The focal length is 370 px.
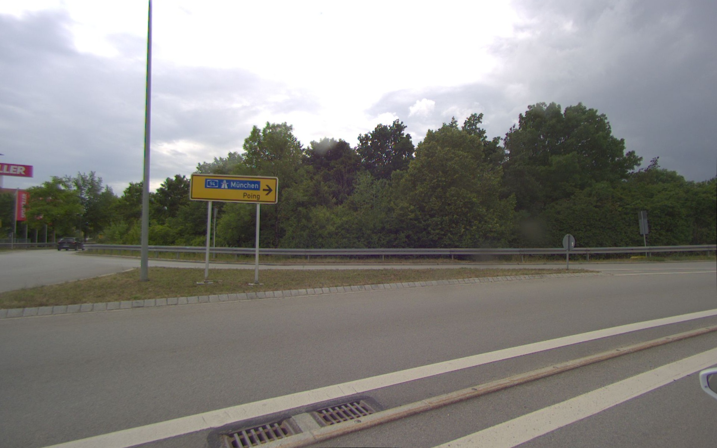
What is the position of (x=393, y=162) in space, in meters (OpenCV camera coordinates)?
(3.62, -6.97, 41.36)

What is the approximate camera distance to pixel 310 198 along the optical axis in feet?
98.1

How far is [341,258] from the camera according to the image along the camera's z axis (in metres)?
19.6

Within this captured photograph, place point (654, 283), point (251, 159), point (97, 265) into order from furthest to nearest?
point (251, 159) → point (97, 265) → point (654, 283)

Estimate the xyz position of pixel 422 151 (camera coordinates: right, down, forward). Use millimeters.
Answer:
(3952, -4644, 23606)

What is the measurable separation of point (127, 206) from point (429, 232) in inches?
2070

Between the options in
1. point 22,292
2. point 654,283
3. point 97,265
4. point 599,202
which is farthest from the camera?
point 599,202

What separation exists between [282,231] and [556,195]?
74.3ft

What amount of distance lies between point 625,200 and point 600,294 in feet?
75.6

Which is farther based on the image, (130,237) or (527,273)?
(130,237)

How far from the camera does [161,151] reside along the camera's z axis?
879 cm

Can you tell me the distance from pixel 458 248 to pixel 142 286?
15.7 meters

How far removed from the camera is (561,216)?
27.1 metres

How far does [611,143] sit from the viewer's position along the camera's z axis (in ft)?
105

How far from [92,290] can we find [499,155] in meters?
29.3

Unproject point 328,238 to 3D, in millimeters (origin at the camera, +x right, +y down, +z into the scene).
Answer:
(-1878, 633, 21131)

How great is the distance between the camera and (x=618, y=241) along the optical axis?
26.2 meters

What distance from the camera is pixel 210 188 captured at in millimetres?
9286

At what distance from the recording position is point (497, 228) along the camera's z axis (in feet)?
71.4

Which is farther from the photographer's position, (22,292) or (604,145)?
(604,145)

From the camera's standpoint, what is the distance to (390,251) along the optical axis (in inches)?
774

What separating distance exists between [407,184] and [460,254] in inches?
217

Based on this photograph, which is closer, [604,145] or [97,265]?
[97,265]
